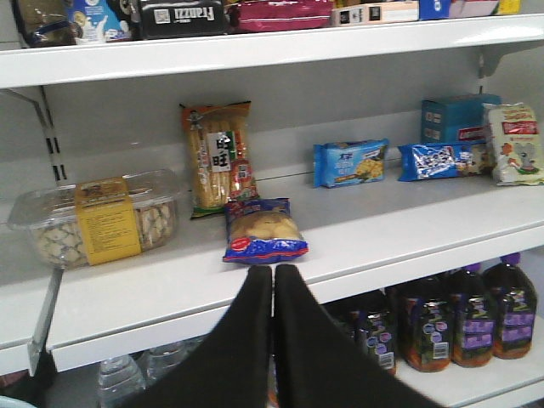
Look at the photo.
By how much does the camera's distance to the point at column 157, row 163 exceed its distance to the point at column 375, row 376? The point at column 157, row 163 is farther by 0.733 m.
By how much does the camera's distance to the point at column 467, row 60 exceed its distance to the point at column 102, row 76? The point at column 467, row 60 is farther by 0.561 m.
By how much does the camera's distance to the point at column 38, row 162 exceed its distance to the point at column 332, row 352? The point at column 38, row 162 is farther by 0.663 m.
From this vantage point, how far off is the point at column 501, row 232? I'd say 0.613 m.
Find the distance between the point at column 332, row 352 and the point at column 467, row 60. About 1.021 m, straight-line.
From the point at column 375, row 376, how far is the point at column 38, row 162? My estimate is 0.795 m.
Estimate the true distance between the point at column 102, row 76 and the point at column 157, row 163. That's roughly 0.426 m.
